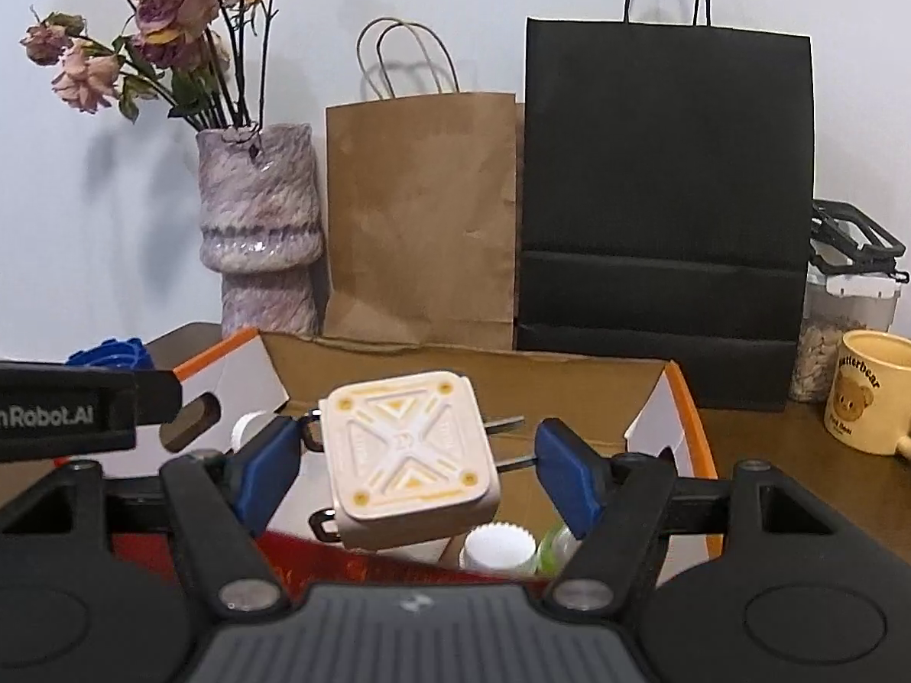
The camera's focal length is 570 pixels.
If a card slides sideways across the lens and the yellow mug is still visible after the white square charger is hidden, which side did the card come from, right or left? Answer: left
With the least rotation, the arm should get the yellow mug off the edge of the image. Should the camera yaw right or left? Answer: left
Were the two exactly the same model, which would appear tinier in this gripper's view, the yellow mug or the white square charger? Answer: the yellow mug
